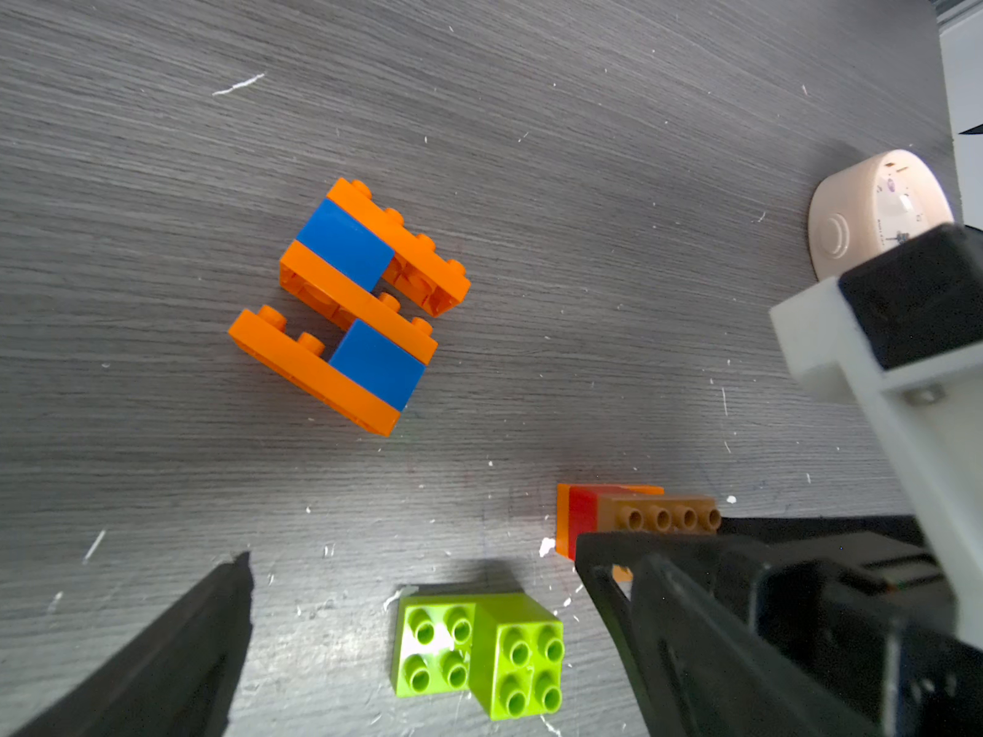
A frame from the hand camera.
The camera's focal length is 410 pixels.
Measured along the approach axis, the fingertips are short of the clock @ (877, 203) by 25 centimetres.
From the end effector fingertips to the green two-by-four brick @ (483, 643) it is 9 centimetres.
Centering the claw on the clock @ (877, 203) means moving it 32 centimetres to the right and 5 centimetres up.
